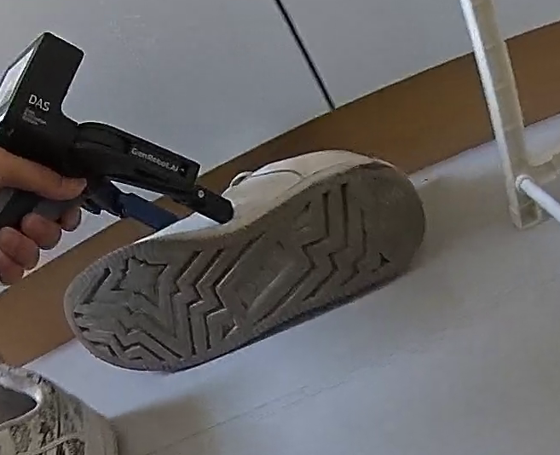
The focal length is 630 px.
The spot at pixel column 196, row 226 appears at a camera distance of 442 millimetres.
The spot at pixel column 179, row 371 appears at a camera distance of 499 millimetres.
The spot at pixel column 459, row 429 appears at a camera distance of 324 millimetres.
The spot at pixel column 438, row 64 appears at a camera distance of 533 millimetres.
